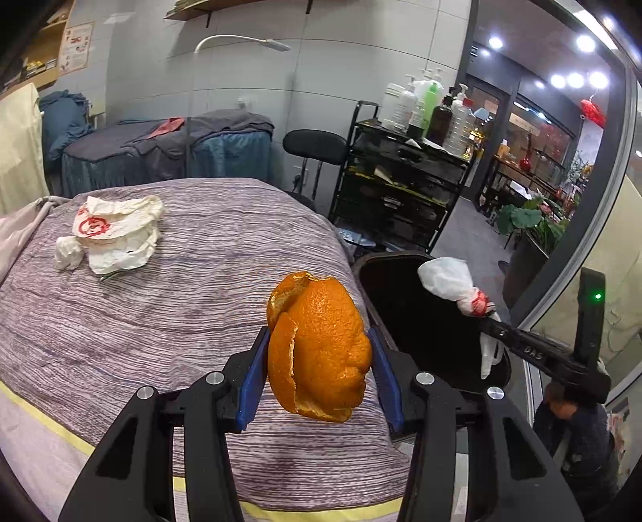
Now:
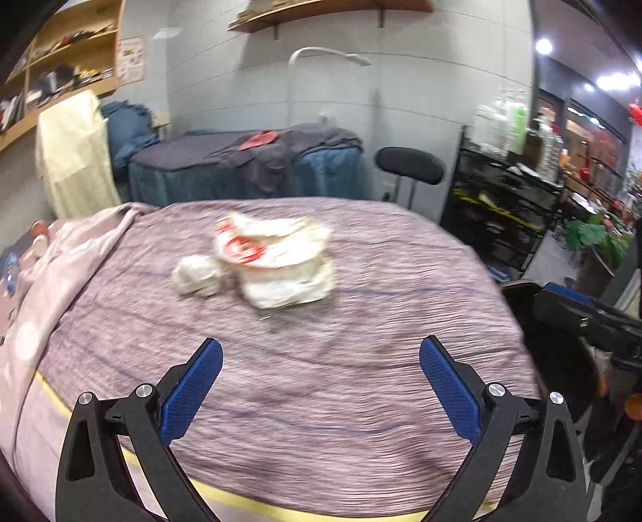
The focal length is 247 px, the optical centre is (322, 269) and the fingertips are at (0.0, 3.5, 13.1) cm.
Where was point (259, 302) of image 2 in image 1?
[94, 270]
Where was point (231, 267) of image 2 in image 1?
[84, 243]
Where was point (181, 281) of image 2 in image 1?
[57, 258]
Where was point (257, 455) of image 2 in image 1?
[71, 391]
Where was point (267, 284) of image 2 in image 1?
[103, 254]
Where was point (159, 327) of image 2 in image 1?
[43, 297]
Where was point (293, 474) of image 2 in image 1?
[87, 409]
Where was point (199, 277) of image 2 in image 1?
[66, 253]
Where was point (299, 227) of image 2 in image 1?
[143, 205]
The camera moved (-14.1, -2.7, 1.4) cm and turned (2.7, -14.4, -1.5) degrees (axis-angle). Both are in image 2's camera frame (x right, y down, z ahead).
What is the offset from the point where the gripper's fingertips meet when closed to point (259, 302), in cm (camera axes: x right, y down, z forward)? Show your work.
Match in image 1: (94, 270)
Lens distortion: too large to triangulate
Depth by eye ≈ 23.2 cm
Right of the camera = (x − centre x) × depth ÷ focal length = (259 − 322) × 23.2 ÷ 247 = -5.9 cm
Down from the camera = (y − centre y) × depth ÷ focal length = (302 − 269) × 23.2 ÷ 247 = 3.1 cm
Offset = (right, down, depth) − fingertips = (-5.9, 3.1, 23.2) − (0.0, 3.5, 13.1) = (-5.9, -0.4, 10.1) cm
Between the fingers? no
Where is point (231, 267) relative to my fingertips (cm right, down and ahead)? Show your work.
Match in image 1: (84, 243)
Lens distortion: too large to triangulate
Depth by eye ≈ 24.7 cm
Right of the camera ≈ -9.5 cm
Down from the camera ≈ -0.2 cm
Offset = (right, down, depth) − fingertips = (-9.5, -0.2, 24.7) − (0.0, 3.5, 13.1) = (-9.5, -3.7, 11.6) cm
Between the fingers? no
